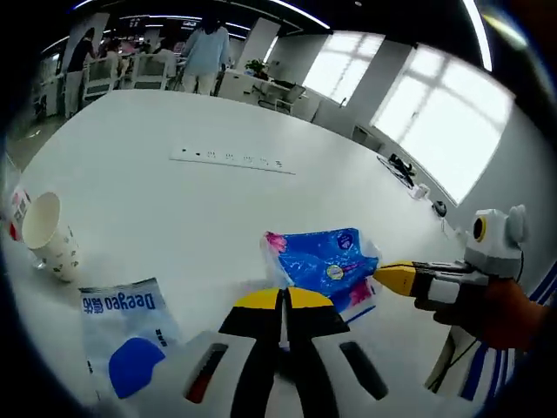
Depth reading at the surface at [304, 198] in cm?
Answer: In camera coordinates, the surface at [304, 198] has a depth of 38 cm.
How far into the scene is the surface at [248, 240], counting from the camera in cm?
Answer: The camera sees the surface at [248, 240] at a depth of 25 cm.
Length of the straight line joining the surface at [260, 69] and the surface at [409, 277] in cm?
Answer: The vector from the surface at [260, 69] to the surface at [409, 277] has a length of 367 cm.
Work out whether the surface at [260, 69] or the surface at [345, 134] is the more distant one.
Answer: In terms of distance to the camera, between the surface at [260, 69] and the surface at [345, 134] the larger belongs to the surface at [260, 69].
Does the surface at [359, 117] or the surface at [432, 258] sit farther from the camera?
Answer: Comparing the surface at [432, 258] and the surface at [359, 117], the more distant object is the surface at [359, 117].
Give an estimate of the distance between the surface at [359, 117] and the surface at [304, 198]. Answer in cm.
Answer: A straight line from the surface at [359, 117] to the surface at [304, 198] would be 285 cm long.
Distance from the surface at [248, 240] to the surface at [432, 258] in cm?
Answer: Straight-line distance, the surface at [432, 258] to the surface at [248, 240]: 63 cm.
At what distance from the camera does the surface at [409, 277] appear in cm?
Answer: The scene depth at the surface at [409, 277] is 14 cm.
